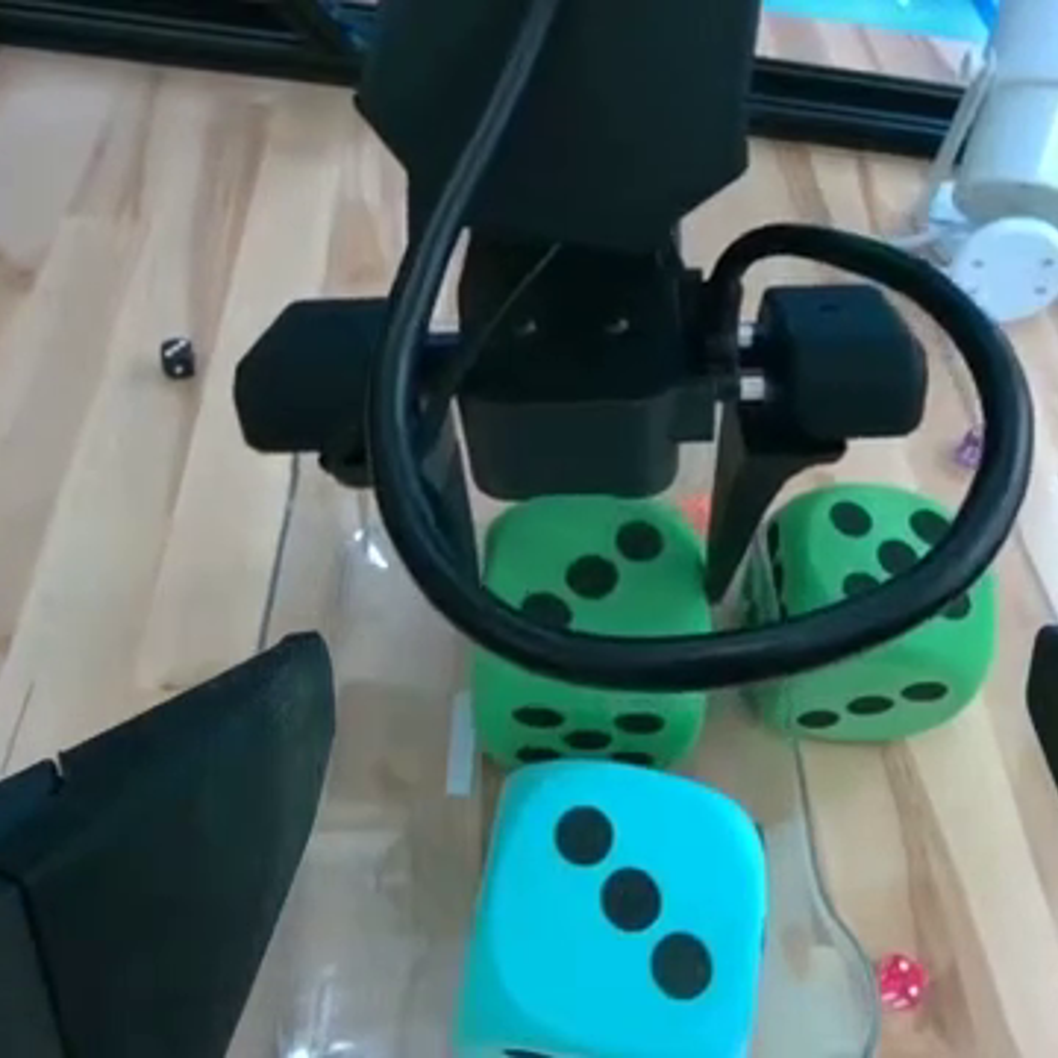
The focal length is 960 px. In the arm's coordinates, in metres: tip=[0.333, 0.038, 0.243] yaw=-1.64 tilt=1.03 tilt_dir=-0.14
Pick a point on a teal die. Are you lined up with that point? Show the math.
Teal die: pixel (618, 927)
Where the gripper would land if it went straight down: (575, 1015)
Gap right in the picture ≈ 0.010 m
Gap up in the picture ≈ 0.023 m
Picture right, in the arm's axes = (cos(yaw), sin(yaw)) = (cos(-1.64), sin(-1.64)) = (-0.069, -0.998)
Picture up, in the arm's axes = (-sin(yaw), cos(yaw)) = (0.998, -0.069)
Move = gap right × picture right + gap up × picture up = 0.010 × (-0.069, -0.998) + 0.023 × (0.998, -0.069) = (0.022, -0.012) m
Goal = tip + move = (0.333, 0.038) + (0.022, -0.012) = (0.355, 0.026) m
Length of the move = √(0.022² + (-0.012)²) = 0.025 m
Lined up (within 0.02 m)? 0.025 ≥ 0.02, so no
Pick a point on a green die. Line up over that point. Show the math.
Green die: pixel (595, 556)
Where the gripper would land if it went straight down: (575, 1015)
Gap right in the picture ≈ 0.001 m
Gap up in the picture ≈ 0.140 m
Picture right, in the arm's axes = (cos(yaw), sin(yaw)) = (cos(-1.64), sin(-1.64)) = (-0.069, -0.998)
Picture up, in the arm's axes = (-sin(yaw), cos(yaw)) = (0.998, -0.069)
Move = gap right × picture right + gap up × picture up = 0.001 × (-0.069, -0.998) + 0.140 × (0.998, -0.069) = (0.140, -0.011) m
Goal = tip + move = (0.333, 0.038) + (0.140, -0.011) = (0.473, 0.027) m
Length of the move = √(0.140² + (-0.011)²) = 0.140 m
Lined up before the move (within 0.02 m)? 0.140 ≥ 0.02, so no
